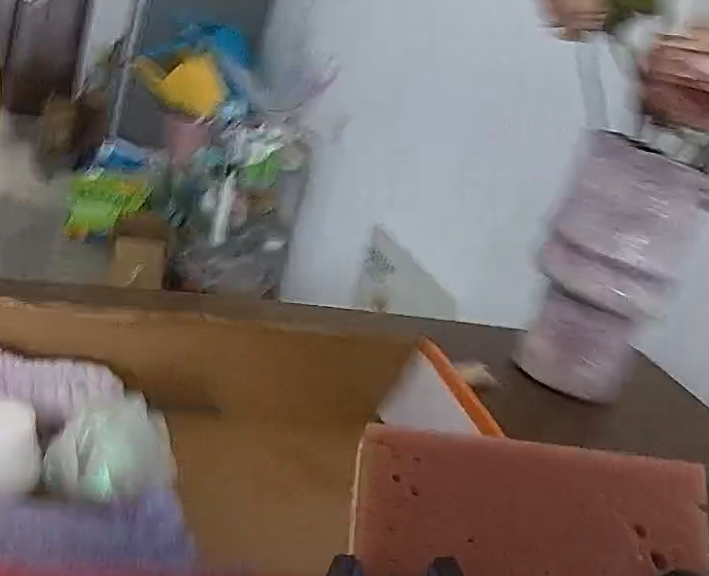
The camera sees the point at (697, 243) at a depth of 31.6 inches.
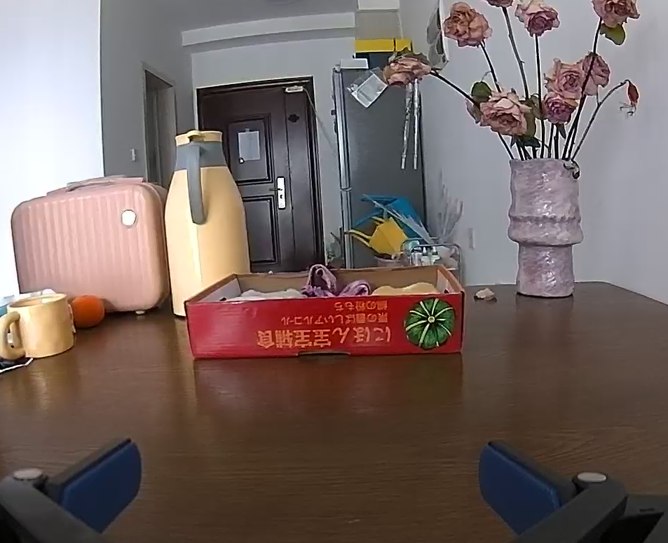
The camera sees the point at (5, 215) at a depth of 116.9 inches.
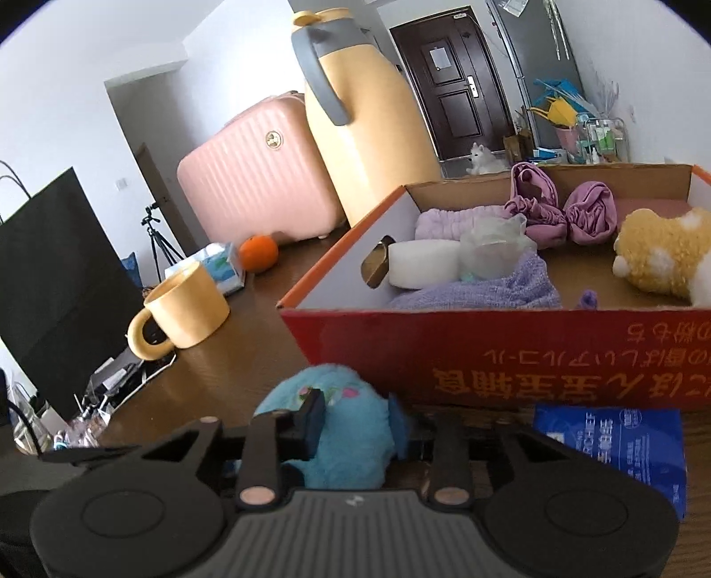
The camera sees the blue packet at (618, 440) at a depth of 3.8 inches.
